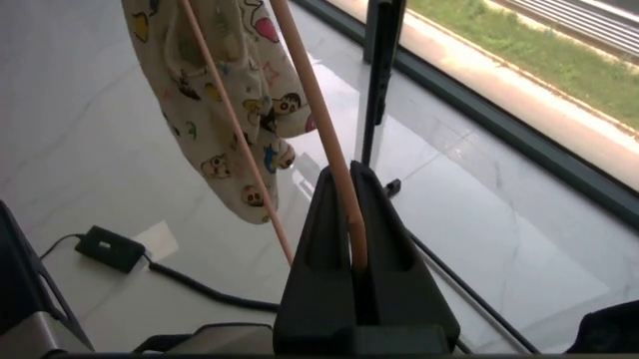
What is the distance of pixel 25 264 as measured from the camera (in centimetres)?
34.8

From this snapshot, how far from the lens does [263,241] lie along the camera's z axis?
0.978 metres

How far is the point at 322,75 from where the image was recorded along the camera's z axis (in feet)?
4.378

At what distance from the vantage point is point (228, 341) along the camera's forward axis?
2.100ft

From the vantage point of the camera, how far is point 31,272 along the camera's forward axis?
13.56 inches

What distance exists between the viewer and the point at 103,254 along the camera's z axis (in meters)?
0.965

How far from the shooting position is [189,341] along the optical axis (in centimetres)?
65.2

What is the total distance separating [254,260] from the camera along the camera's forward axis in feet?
3.127
